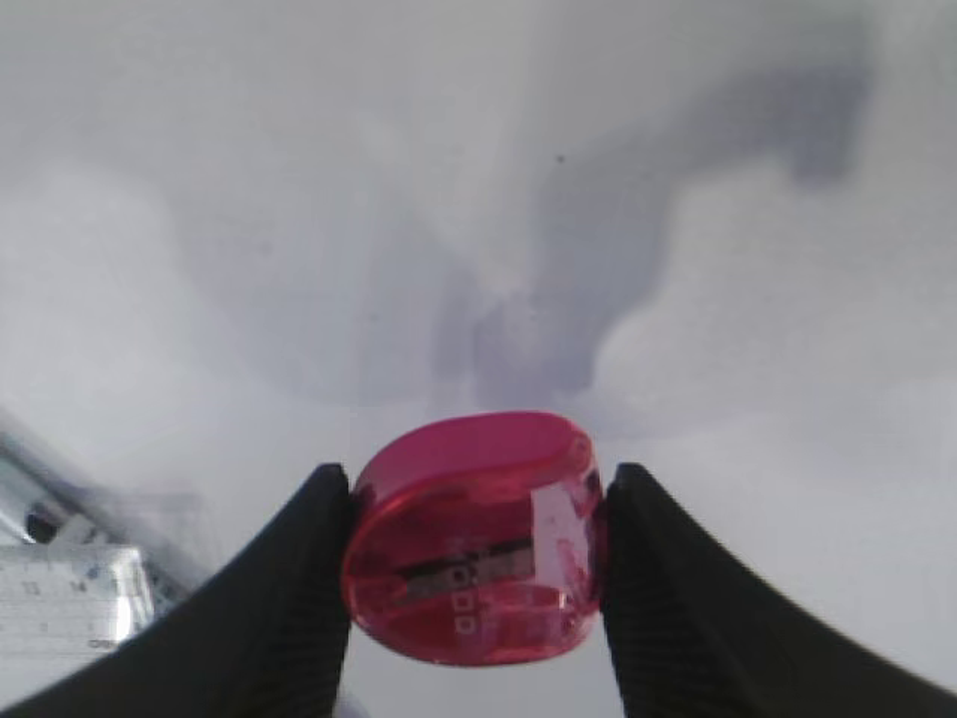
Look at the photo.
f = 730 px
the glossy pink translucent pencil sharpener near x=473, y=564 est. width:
3.7 centimeters
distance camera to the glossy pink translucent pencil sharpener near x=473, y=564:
10.9 centimeters
